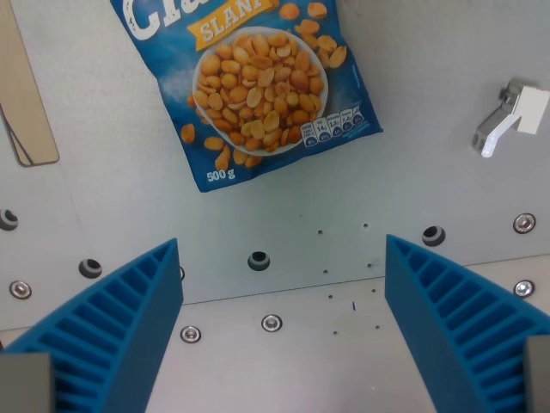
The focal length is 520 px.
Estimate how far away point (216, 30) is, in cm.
33.5
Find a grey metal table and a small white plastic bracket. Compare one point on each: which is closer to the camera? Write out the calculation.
Grey metal table: pixel (284, 206), depth: about 44.4 cm
Small white plastic bracket: pixel (509, 116), depth: about 39.2 cm
Compare the depths: 39.2 < 44.4
Closer: small white plastic bracket
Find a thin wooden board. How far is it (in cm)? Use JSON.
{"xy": [24, 95], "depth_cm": 39.8}
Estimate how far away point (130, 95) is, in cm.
39.9
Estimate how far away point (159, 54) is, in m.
0.35
